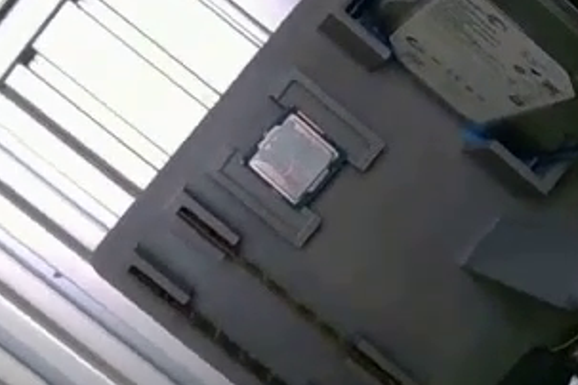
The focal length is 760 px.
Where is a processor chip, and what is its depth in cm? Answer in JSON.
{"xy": [294, 159], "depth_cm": 35.6}
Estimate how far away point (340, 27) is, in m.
0.34
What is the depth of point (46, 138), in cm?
37.2
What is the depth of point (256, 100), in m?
0.36
